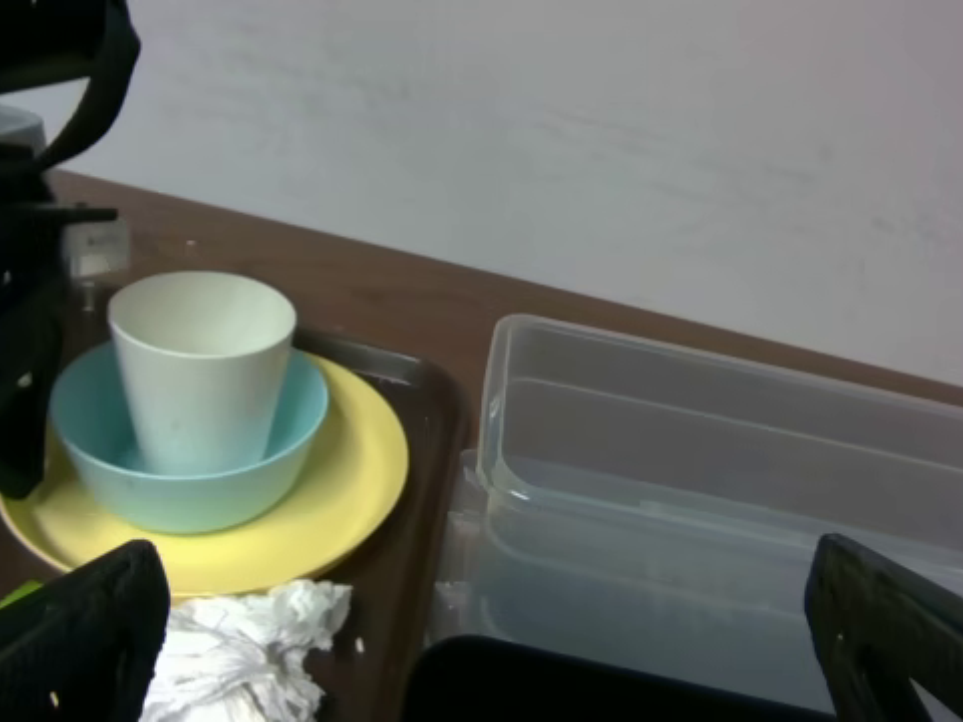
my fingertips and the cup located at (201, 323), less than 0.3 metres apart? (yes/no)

Yes

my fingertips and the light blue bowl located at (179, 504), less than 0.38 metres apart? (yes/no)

Yes

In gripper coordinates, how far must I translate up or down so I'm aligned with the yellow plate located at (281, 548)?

Down by 0.124 metres

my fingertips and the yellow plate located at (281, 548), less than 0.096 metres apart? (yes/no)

No

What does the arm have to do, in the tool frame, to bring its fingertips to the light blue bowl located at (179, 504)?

Left by 0.125 metres, down by 0.098 metres and forward by 0.150 metres

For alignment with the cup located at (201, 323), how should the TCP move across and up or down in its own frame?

Left by 0.127 metres and down by 0.039 metres

